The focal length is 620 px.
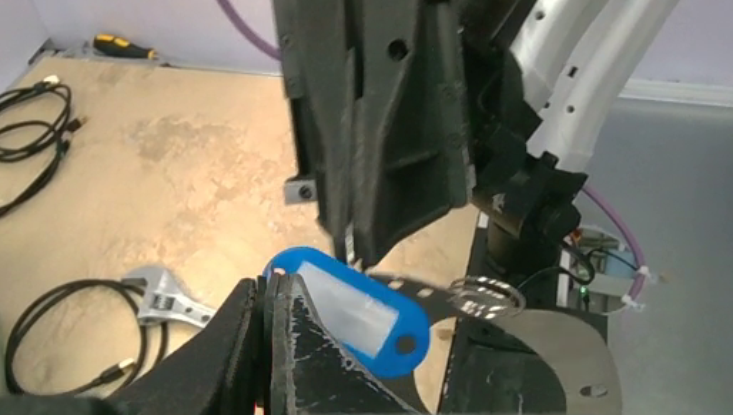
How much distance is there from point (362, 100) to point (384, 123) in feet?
0.042

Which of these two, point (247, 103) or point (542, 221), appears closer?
point (542, 221)

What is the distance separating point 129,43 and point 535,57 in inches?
29.40

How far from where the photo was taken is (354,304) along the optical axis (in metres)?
0.170

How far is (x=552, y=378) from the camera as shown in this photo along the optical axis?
20.58 inches

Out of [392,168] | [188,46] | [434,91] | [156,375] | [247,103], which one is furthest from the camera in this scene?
[188,46]

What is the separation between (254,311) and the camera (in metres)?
0.117

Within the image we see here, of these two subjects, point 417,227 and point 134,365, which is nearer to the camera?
point 417,227

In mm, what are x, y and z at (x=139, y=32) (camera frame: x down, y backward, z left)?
(-273, -916, 355)

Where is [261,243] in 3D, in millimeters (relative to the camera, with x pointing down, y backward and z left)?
(38, -646, 112)

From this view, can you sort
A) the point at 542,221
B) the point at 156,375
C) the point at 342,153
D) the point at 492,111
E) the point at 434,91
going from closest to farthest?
1. the point at 156,375
2. the point at 342,153
3. the point at 434,91
4. the point at 492,111
5. the point at 542,221

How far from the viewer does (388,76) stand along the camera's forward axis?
0.210 meters

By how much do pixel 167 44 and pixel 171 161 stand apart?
0.273m

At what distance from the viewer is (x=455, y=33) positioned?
0.250m

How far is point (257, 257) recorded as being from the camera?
63.3 centimetres

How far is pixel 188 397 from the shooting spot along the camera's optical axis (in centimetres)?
7.7

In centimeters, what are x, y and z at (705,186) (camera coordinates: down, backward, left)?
(-2.2, -64.4, -33.4)

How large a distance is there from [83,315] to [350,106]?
0.502m

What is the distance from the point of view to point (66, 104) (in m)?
0.808

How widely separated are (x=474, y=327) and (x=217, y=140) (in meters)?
0.394

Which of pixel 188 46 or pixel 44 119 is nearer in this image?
pixel 44 119

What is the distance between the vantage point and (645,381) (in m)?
0.517

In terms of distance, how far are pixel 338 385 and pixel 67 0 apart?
3.293 feet
